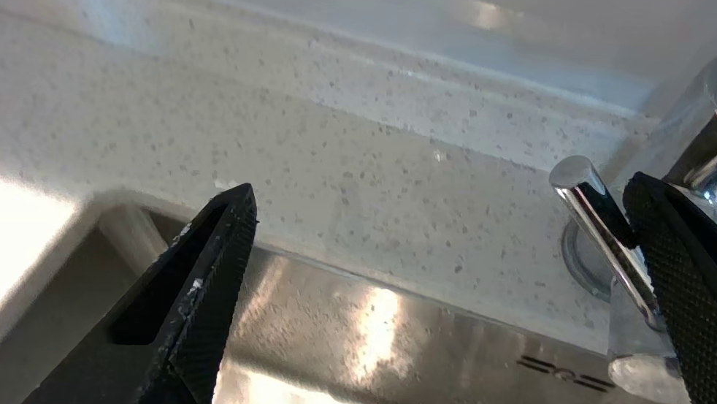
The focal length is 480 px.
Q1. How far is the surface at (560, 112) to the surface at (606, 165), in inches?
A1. Close to 1.5 inches.

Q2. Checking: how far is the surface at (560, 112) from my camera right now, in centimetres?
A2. The camera is 21.7 centimetres from the surface at (560, 112).

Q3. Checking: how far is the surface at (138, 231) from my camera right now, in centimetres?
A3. It's about 23.5 centimetres away.

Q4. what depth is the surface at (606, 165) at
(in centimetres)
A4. It's about 22.8 centimetres away.

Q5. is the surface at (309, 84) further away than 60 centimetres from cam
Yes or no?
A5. No

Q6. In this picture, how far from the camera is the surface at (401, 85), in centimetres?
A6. The surface at (401, 85) sits about 24.0 centimetres away.

